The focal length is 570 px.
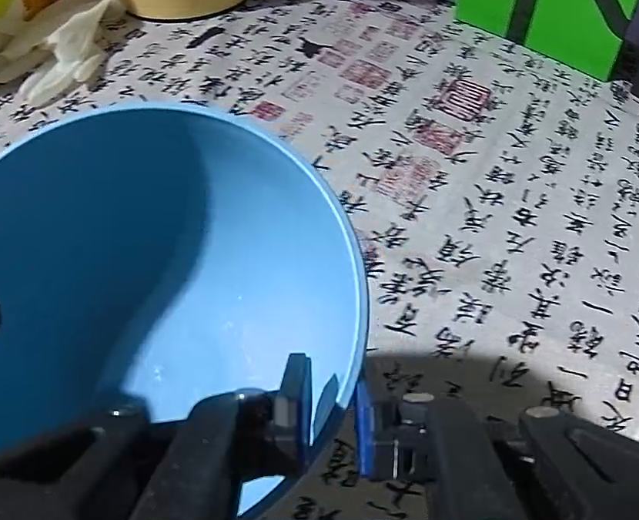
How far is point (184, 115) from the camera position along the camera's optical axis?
0.180 metres

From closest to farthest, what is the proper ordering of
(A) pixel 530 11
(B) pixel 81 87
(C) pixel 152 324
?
(C) pixel 152 324 < (B) pixel 81 87 < (A) pixel 530 11

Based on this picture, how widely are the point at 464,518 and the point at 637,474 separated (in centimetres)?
2.7

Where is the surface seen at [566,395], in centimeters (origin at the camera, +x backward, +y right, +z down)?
(-29.5, 13.8, 7.7)

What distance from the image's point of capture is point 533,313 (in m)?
0.328

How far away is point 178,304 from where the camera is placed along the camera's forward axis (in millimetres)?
213

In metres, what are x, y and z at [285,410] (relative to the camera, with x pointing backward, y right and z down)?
(-0.106, -0.007, 0.029)

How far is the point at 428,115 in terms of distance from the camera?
439 millimetres

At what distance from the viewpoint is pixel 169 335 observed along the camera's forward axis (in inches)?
8.32

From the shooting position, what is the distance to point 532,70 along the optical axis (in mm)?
498

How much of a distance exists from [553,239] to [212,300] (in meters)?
0.252

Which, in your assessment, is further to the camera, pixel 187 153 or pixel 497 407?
pixel 497 407

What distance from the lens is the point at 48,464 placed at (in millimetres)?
74

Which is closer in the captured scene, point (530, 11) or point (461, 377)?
point (461, 377)

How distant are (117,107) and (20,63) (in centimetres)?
35.5

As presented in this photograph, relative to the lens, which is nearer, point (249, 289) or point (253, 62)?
point (249, 289)

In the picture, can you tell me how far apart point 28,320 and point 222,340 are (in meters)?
0.072

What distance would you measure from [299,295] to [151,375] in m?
0.068

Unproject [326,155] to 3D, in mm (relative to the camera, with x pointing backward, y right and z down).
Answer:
(-403, 5, -74)

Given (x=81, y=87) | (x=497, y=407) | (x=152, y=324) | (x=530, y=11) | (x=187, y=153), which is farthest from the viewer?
(x=530, y=11)

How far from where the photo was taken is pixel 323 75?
46.7cm

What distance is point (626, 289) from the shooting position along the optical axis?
0.342m

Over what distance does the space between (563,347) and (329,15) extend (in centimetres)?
39.3
